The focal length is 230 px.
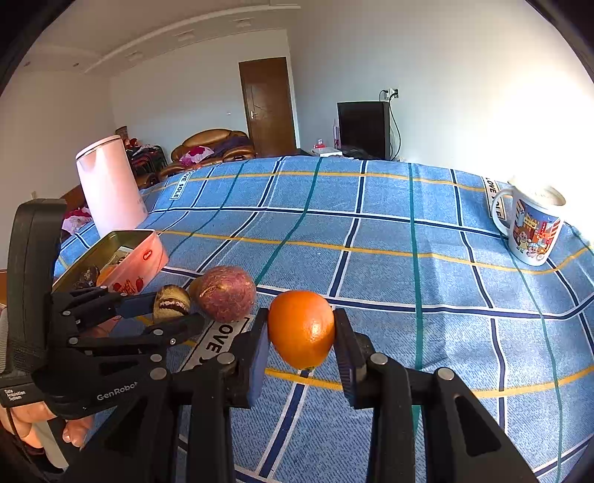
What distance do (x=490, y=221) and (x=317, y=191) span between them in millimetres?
281

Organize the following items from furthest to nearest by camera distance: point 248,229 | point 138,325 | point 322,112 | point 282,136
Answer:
point 282,136 > point 322,112 > point 248,229 > point 138,325

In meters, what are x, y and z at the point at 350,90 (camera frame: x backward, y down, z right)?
(-1.761, -1.616, 0.494)

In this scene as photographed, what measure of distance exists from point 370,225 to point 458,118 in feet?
3.77

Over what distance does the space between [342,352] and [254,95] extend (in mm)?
4518

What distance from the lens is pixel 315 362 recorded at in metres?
0.10

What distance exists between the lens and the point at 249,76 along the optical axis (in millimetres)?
3126

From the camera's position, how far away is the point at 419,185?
0.996 feet

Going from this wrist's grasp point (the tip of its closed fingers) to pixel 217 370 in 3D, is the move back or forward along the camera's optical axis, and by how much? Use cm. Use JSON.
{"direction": "back", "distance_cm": 6.3}

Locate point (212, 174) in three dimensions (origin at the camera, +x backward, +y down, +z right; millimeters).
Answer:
(-432, -170, -183)

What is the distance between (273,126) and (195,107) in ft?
5.06

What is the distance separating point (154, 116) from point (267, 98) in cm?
215.0

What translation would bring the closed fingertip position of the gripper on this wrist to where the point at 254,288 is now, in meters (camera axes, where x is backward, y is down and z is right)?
(-0.046, -0.011, -0.036)

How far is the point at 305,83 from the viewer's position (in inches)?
110.85

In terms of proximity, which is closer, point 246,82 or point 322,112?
point 322,112

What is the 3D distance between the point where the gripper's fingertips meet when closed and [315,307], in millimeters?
30

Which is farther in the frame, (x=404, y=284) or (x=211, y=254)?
(x=211, y=254)

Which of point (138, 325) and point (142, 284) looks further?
point (142, 284)

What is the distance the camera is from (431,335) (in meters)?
0.15

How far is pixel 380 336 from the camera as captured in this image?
0.16 metres

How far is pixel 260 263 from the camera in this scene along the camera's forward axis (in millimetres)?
251

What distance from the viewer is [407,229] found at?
10.80 inches

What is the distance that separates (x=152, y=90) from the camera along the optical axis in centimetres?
264.8

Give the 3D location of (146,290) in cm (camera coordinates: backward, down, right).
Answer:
(-23.3, 4.2, -18.9)

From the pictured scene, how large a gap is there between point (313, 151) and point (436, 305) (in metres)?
2.27

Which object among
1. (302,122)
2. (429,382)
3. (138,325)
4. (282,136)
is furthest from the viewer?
(282,136)

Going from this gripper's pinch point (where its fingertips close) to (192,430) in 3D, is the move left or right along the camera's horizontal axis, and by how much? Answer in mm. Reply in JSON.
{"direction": "left", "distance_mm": 28}
